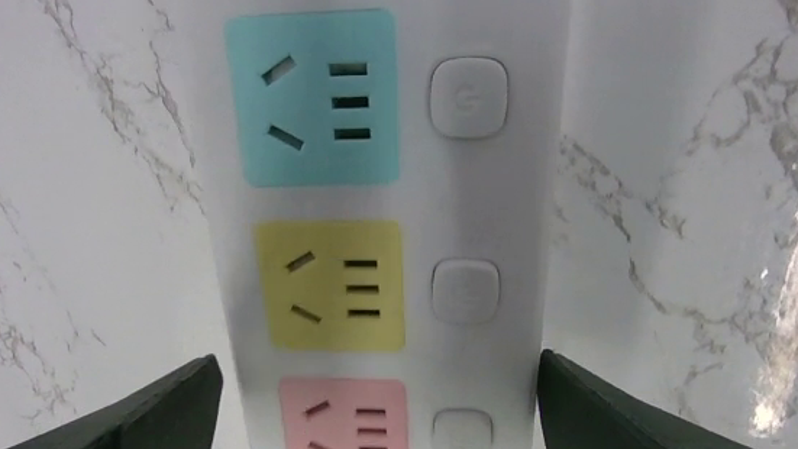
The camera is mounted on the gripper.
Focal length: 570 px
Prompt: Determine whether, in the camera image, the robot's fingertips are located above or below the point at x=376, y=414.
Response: Above.

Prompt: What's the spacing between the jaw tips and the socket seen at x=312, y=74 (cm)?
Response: 7.5 cm.

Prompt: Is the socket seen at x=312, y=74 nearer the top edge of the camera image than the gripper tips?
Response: Yes.

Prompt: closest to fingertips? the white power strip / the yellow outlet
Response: The yellow outlet.

